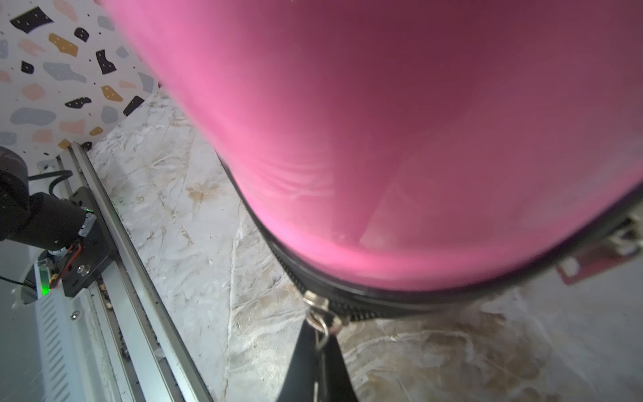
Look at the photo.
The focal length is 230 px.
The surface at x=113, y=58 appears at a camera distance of 517 millimeters.
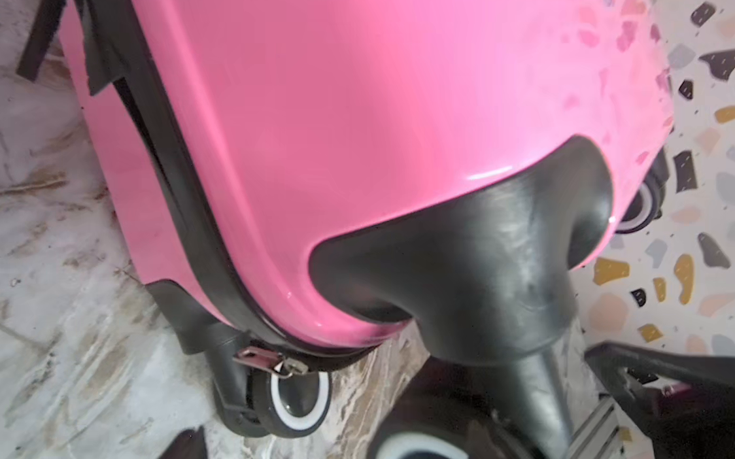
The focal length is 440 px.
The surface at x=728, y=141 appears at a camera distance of 612 millimeters.
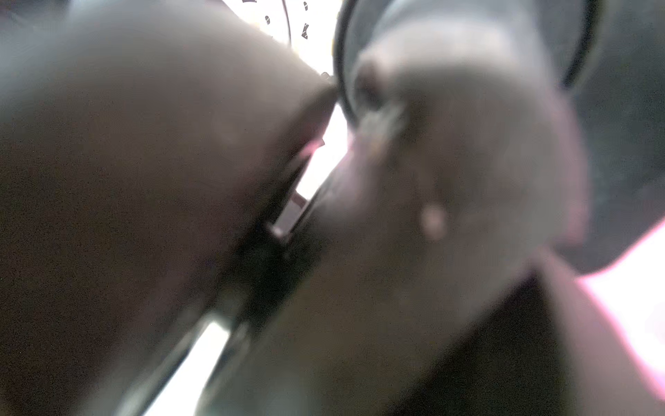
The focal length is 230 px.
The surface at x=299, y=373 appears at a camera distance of 51 millimeters.
